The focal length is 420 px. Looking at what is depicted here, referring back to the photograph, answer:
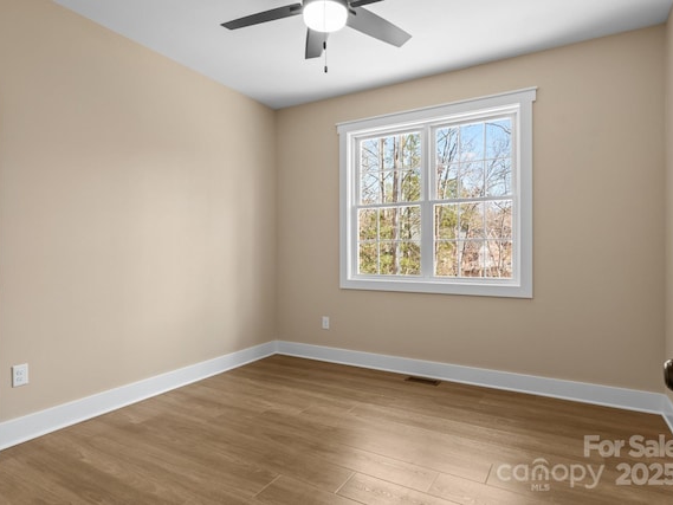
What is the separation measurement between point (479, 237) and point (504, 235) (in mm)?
204

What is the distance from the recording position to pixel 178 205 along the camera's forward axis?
356 centimetres

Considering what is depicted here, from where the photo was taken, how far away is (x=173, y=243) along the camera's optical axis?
3.53 metres

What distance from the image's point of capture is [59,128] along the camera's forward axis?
106 inches

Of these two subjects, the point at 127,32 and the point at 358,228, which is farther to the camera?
the point at 358,228

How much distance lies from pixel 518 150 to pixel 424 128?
0.88 metres

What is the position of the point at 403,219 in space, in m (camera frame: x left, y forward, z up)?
(-0.65, 4.10, 0.32)

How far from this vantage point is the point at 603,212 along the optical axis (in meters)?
3.16

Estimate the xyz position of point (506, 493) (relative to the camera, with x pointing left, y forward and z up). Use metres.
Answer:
(-0.79, 1.97, -1.12)

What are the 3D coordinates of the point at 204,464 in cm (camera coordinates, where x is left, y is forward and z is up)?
(71, 223, -113)

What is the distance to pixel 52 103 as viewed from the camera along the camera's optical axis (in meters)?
2.66

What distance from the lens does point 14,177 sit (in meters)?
2.46

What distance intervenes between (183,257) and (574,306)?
3.19 metres

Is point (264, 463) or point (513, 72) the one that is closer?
point (264, 463)

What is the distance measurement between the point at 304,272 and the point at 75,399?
2393 millimetres

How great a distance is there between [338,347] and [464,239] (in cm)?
165

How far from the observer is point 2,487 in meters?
1.99

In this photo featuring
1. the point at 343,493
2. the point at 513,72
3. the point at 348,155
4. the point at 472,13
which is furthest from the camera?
the point at 348,155

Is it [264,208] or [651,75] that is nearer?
[651,75]

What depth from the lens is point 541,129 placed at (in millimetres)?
3380

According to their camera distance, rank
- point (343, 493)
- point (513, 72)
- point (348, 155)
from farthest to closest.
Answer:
point (348, 155) > point (513, 72) > point (343, 493)

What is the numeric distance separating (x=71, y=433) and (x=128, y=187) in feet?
5.63

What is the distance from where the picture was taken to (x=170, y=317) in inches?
138
